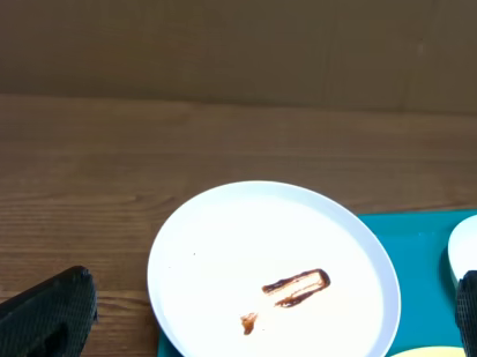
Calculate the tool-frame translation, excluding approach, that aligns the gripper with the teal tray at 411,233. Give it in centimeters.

Right 13.0 cm / down 15.6 cm

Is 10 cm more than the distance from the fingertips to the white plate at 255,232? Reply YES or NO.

NO

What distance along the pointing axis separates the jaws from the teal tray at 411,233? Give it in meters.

0.220 m

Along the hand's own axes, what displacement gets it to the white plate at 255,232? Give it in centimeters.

Left 1.8 cm / down 12.9 cm / forward 18.7 cm

